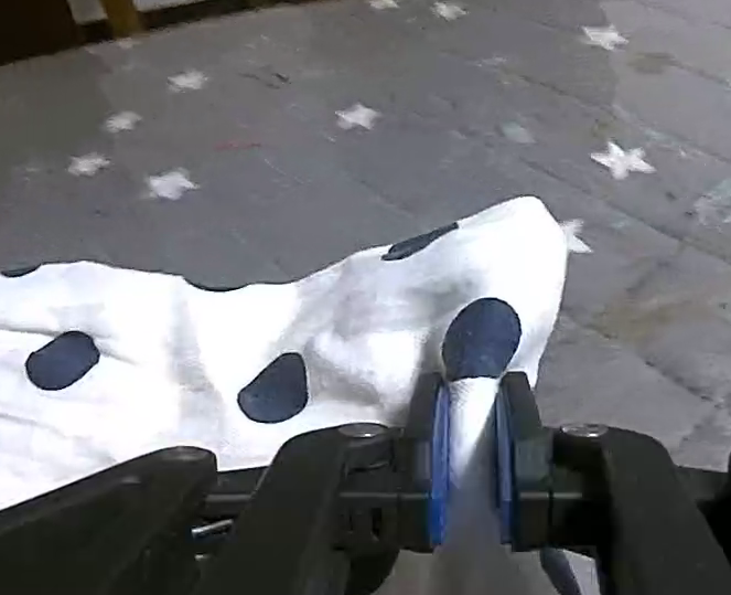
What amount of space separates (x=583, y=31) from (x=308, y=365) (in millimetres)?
314

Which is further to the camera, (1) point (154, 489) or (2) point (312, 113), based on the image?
(2) point (312, 113)

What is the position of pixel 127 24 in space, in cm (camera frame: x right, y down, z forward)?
(-50.5, -54.7, 157.8)

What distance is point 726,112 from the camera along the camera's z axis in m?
0.324

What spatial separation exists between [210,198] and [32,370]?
0.192 metres

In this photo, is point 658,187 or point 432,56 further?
point 432,56

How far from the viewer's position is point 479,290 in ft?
0.528

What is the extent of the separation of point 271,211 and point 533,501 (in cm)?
26.9

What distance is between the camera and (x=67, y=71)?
1.866 feet

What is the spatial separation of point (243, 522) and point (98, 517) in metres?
0.015

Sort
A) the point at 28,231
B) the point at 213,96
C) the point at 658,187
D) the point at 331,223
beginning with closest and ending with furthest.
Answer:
the point at 658,187 < the point at 331,223 < the point at 28,231 < the point at 213,96

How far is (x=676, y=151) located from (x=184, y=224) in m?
0.215

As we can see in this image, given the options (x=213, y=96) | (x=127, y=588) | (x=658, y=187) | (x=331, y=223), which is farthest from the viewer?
(x=213, y=96)

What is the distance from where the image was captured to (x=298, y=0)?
2.289 metres

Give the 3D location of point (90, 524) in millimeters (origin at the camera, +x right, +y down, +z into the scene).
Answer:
(-27, 23, 75)

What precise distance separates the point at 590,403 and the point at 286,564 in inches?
6.94

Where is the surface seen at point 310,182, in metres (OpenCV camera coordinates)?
(-0.025, -0.050, 0.360)

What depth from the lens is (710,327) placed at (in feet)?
0.779

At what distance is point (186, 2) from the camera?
7.792 ft

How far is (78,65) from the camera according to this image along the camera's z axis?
1.883ft

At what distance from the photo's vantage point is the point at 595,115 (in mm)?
346

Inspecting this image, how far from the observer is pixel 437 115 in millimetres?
380

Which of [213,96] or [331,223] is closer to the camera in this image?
[331,223]
